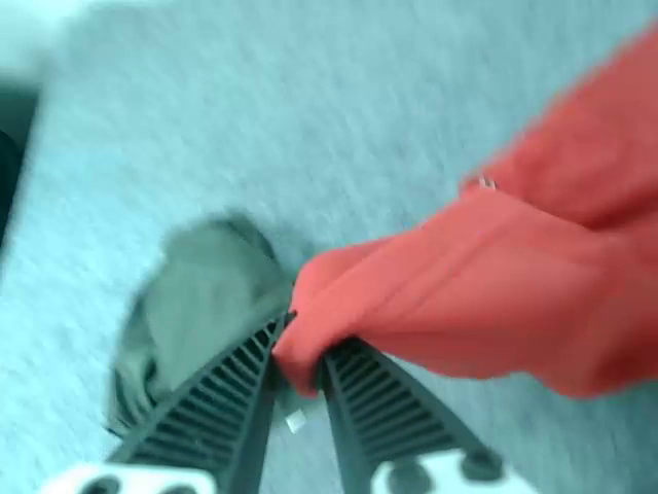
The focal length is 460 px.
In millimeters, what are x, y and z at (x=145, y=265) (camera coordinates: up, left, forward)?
(-14, 156, 400)

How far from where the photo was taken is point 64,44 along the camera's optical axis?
52.3cm

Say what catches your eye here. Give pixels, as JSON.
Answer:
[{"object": "red shirt", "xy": [463, 298]}]

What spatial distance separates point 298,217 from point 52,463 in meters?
0.28

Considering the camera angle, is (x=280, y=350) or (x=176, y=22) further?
(x=176, y=22)

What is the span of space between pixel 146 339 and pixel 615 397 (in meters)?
0.30

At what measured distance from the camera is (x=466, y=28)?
361mm

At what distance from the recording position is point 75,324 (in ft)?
1.33

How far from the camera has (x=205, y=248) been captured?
294mm

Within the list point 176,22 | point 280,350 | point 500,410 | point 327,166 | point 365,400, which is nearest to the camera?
point 365,400

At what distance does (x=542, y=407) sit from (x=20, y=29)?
65.5cm

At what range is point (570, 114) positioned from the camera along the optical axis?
0.767ft

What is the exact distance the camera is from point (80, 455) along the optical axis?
362 millimetres

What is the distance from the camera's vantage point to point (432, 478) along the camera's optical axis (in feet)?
0.24

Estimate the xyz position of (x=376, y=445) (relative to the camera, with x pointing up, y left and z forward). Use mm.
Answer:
(-36, -9, 85)

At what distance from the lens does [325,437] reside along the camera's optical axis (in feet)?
1.01

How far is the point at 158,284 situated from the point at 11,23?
1.437 ft

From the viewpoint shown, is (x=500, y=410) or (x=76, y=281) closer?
(x=500, y=410)
